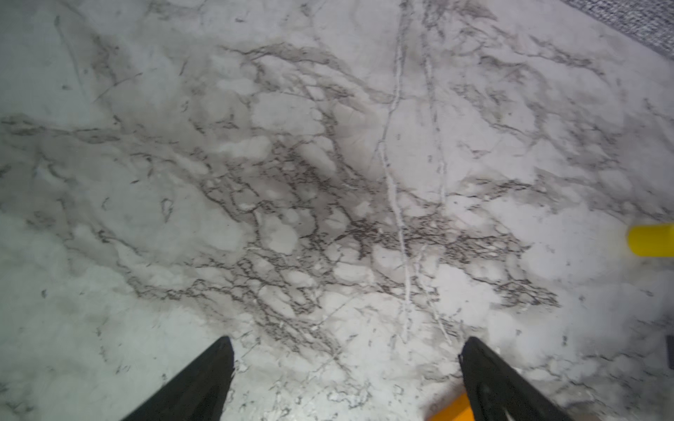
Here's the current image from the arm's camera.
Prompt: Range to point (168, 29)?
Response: about 187 millimetres

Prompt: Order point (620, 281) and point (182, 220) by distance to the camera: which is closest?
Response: point (182, 220)

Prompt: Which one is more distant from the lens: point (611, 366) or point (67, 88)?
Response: point (611, 366)

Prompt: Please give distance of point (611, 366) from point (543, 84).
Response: about 267 millimetres

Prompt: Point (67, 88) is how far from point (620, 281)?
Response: about 499 millimetres

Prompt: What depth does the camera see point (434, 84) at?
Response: about 226 millimetres

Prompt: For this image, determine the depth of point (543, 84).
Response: about 251 millimetres

